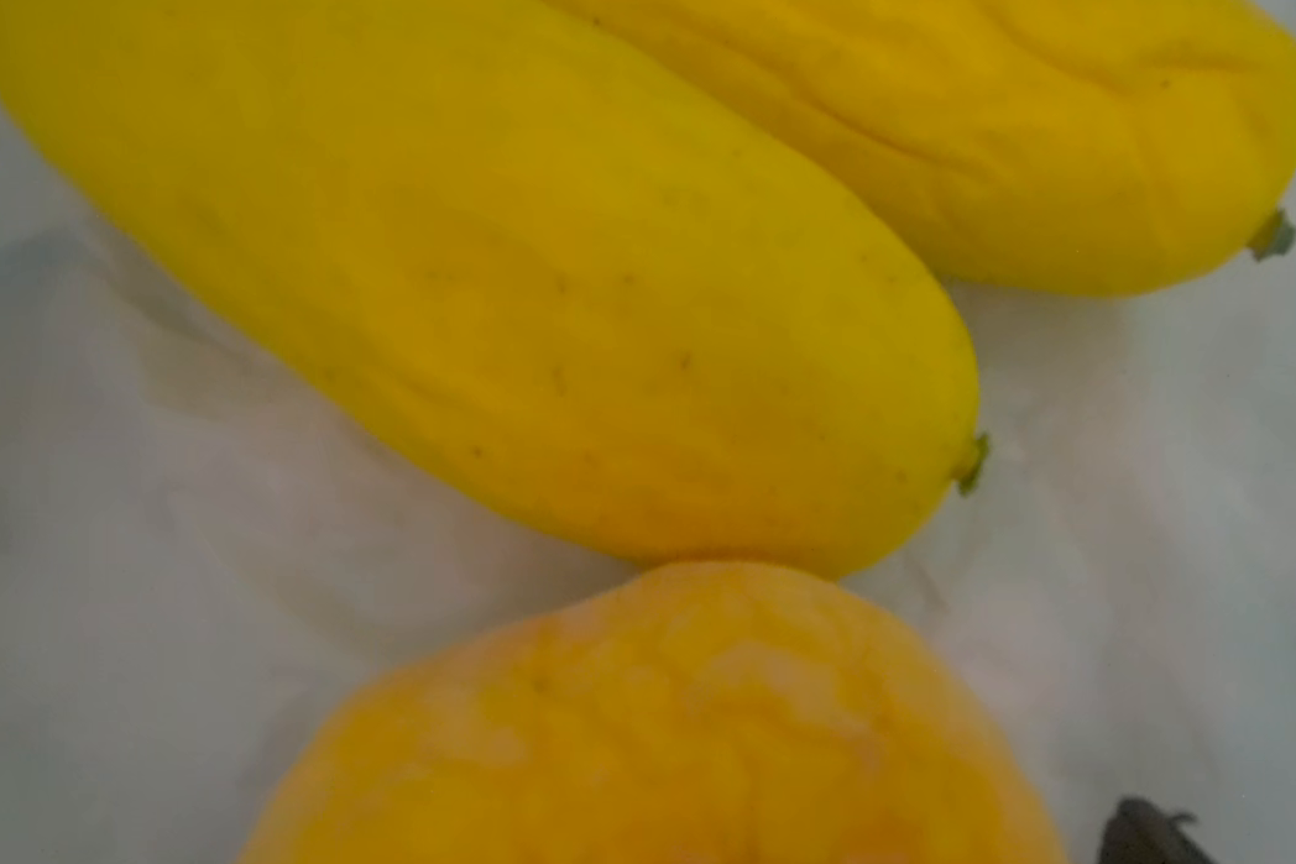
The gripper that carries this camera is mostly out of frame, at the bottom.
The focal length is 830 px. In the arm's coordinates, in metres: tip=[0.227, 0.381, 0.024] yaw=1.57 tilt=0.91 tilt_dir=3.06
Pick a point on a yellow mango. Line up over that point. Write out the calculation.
Yellow mango: pixel (1046, 94)
Where the gripper would land: (709, 847)
Error right in the image ≈ 0.034 m
Error up in the image ≈ 0.075 m
Image right, in the arm's axes = (cos(yaw), sin(yaw)) = (cos(1.57), sin(1.57)) = (0.001, 1.000)
Image up, in the arm's axes = (-sin(yaw), cos(yaw)) = (-1.000, 0.001)
Move = error right × image right + error up × image up = 0.034 × (0.001, 1.000) + 0.075 × (-1.000, 0.001) = (-0.075, 0.034) m
Target = tip + move = (0.227, 0.381) + (-0.075, 0.034) = (0.152, 0.415) m
Length of the move = √((-0.075)² + 0.034²) = 0.082 m
Lined up before the move (within 0.02 m)? 0.082 ≥ 0.02, so no
